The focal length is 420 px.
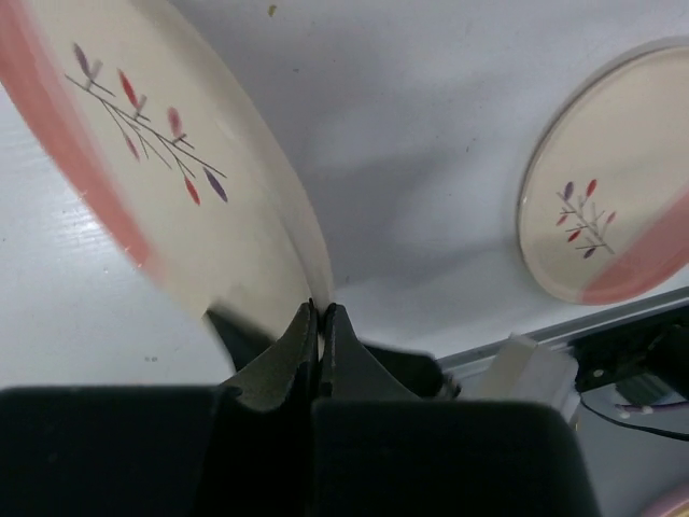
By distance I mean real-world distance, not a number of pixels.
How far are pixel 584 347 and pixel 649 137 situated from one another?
200 mm

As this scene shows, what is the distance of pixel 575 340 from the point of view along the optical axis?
0.409m

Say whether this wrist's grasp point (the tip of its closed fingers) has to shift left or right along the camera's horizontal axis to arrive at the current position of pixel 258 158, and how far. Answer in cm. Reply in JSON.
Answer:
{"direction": "left", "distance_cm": 2.7}

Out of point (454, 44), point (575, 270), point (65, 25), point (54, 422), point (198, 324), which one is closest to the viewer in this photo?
point (54, 422)

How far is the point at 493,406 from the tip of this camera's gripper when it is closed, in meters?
0.118

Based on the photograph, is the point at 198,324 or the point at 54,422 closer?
the point at 54,422

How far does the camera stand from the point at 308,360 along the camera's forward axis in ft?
0.309

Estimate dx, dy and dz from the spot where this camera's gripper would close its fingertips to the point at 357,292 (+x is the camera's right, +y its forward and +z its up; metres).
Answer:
(0.018, 0.186, -0.007)

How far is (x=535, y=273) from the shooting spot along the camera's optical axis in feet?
1.160

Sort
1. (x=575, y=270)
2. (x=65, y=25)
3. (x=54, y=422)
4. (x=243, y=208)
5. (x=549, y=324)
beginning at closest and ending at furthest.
(x=54, y=422)
(x=243, y=208)
(x=65, y=25)
(x=575, y=270)
(x=549, y=324)

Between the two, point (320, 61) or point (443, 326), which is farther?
point (443, 326)

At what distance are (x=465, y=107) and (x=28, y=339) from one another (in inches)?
13.68

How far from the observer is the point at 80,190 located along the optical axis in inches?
10.11

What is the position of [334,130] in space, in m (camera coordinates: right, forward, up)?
(-0.006, 0.274, 0.085)

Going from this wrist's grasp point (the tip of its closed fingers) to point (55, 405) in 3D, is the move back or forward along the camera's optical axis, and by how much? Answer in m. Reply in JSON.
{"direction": "back", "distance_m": 0.116}

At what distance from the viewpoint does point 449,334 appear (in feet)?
1.236

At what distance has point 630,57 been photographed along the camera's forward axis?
29.0 centimetres

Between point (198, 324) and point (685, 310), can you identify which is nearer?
point (198, 324)

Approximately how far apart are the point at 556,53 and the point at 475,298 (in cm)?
19.3

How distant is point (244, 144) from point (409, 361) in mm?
122

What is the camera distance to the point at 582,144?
0.308 meters

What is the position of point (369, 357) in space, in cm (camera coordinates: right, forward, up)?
(0.6, 9.5, -2.2)

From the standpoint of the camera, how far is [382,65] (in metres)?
0.261

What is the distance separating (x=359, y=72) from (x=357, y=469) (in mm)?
265

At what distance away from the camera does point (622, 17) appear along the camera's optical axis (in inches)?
10.88

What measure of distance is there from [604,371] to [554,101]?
0.288 m

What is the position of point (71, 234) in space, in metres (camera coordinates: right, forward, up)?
(-0.176, 0.270, 0.017)
